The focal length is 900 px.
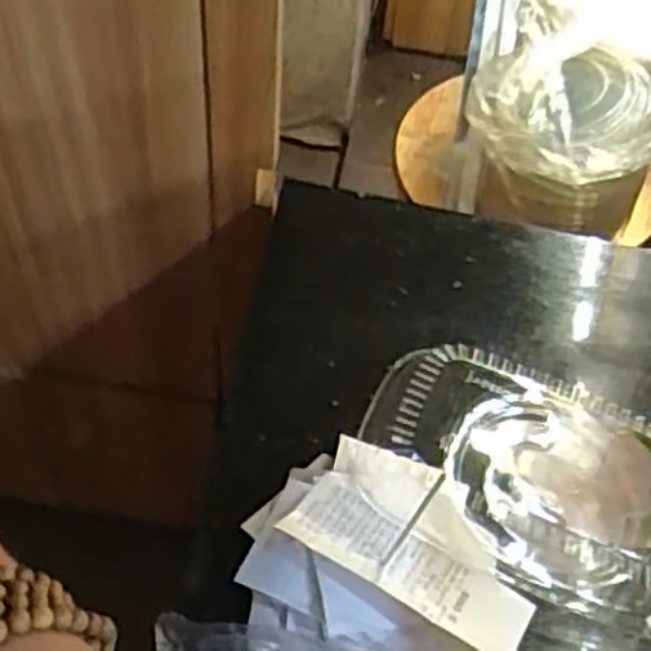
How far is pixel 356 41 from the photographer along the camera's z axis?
168.1 cm

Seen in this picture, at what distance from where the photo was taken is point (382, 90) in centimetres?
182.5

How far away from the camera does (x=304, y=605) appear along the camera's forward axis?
505 mm

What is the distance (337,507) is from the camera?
1.767 feet

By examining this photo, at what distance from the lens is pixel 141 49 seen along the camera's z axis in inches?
25.79

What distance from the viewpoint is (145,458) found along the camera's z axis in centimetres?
103.7

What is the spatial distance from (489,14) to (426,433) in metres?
0.711

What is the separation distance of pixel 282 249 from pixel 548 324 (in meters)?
0.220

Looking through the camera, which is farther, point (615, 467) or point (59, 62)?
point (59, 62)

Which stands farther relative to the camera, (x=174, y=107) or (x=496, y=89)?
(x=496, y=89)

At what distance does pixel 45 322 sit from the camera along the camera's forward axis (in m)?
0.926

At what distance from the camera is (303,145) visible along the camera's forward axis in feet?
5.989

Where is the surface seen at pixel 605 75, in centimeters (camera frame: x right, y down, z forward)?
(25.7, -22.7, 87.2)

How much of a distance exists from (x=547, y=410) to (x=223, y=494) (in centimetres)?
52.2

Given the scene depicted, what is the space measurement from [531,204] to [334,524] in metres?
0.457

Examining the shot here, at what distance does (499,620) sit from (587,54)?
582 mm

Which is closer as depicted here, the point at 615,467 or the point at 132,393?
the point at 615,467

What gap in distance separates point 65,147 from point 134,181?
60 mm

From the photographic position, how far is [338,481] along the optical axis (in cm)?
55.4

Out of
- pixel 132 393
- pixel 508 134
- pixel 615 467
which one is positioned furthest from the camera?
pixel 132 393

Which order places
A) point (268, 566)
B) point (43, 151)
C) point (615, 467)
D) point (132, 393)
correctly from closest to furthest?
point (268, 566), point (615, 467), point (43, 151), point (132, 393)

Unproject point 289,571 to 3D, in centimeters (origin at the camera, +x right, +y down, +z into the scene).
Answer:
(-2.1, 14.3, 51.2)

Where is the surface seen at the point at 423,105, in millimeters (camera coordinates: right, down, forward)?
(108, -243, 1048)
